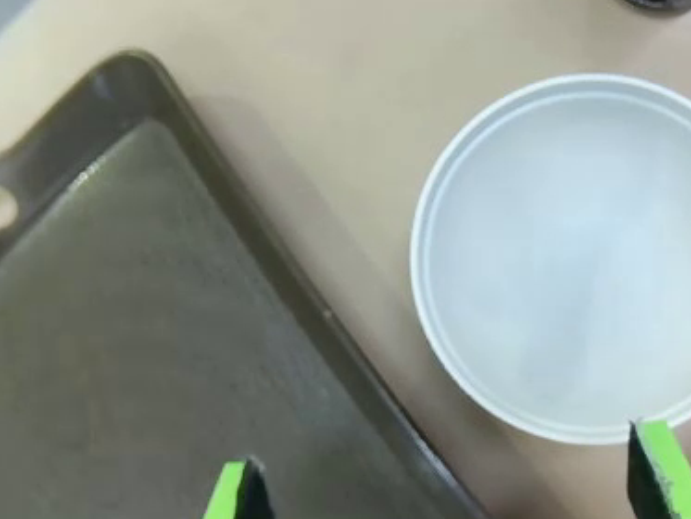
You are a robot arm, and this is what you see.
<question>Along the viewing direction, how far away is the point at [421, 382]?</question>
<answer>0.240 meters.</answer>
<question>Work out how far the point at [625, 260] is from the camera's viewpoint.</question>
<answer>It's roughly 0.225 meters from the lens.</answer>
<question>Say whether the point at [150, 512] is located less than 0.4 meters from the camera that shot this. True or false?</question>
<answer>true</answer>
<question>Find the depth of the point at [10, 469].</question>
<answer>0.257 meters from the camera.</answer>
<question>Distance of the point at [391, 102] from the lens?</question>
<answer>0.256 meters, roughly.</answer>
